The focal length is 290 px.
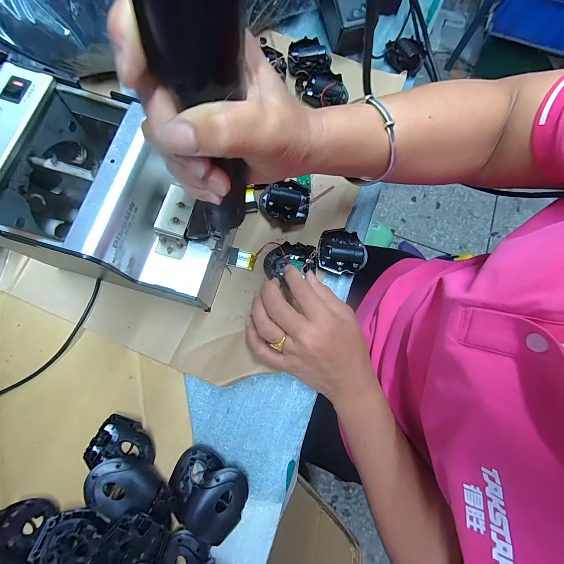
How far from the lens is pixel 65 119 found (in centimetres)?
23.6

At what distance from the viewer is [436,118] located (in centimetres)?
23.0

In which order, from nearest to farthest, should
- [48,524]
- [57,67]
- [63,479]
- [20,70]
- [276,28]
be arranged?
[20,70] → [48,524] → [63,479] → [57,67] → [276,28]

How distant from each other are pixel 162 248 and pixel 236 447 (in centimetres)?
21.3

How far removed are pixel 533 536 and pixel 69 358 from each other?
0.394 meters

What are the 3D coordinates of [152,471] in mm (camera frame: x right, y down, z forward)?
(-123, 179, 273)

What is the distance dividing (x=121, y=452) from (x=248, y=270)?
0.223 m

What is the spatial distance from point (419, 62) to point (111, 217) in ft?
1.542

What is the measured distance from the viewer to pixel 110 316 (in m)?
0.312

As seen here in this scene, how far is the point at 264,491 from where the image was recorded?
287 millimetres

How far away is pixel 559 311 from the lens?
0.167 m

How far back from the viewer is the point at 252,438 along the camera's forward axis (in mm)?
300

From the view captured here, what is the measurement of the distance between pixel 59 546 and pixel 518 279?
0.415 m

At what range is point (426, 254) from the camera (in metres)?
1.130

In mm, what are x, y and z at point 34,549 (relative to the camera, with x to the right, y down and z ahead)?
(-202, 219, 235)

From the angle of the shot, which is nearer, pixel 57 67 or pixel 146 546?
pixel 146 546

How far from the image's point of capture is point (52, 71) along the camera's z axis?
0.375 meters

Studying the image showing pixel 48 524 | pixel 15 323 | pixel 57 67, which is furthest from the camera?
pixel 57 67

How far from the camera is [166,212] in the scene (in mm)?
240

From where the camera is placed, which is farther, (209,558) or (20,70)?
(209,558)

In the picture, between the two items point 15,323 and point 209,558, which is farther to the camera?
point 15,323

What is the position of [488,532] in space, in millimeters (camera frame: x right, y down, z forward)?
(127, 154, 177)

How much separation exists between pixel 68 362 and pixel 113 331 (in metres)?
0.055
